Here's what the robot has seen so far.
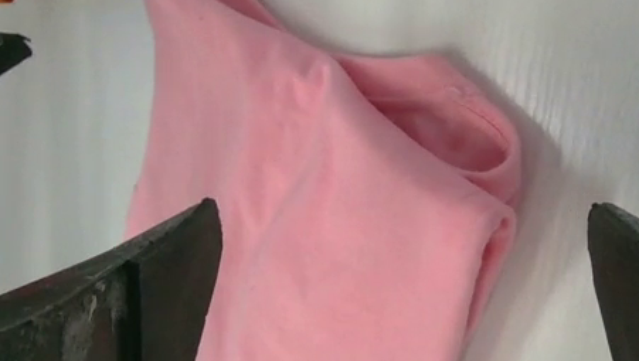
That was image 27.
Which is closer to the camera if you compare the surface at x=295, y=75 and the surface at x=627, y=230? the surface at x=627, y=230
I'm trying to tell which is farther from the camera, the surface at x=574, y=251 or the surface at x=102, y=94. the surface at x=102, y=94
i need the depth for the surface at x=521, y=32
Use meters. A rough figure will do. roughly 0.19 m
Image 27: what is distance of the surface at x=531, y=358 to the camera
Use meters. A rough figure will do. roughly 0.21 m
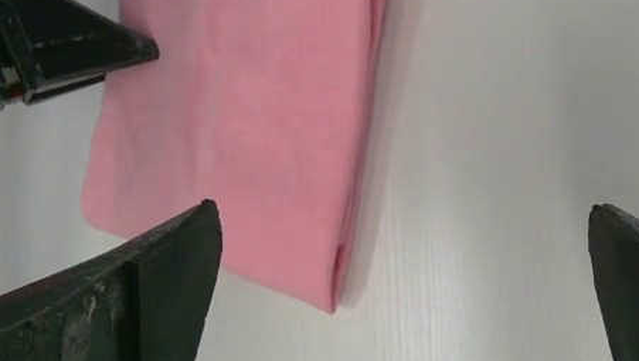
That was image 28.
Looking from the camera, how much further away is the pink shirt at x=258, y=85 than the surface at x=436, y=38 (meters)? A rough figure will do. roughly 0.06 m
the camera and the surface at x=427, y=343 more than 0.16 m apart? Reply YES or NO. YES
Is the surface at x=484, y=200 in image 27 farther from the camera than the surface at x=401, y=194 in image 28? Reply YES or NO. NO
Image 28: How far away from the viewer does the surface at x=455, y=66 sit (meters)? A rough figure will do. roughly 0.31 m
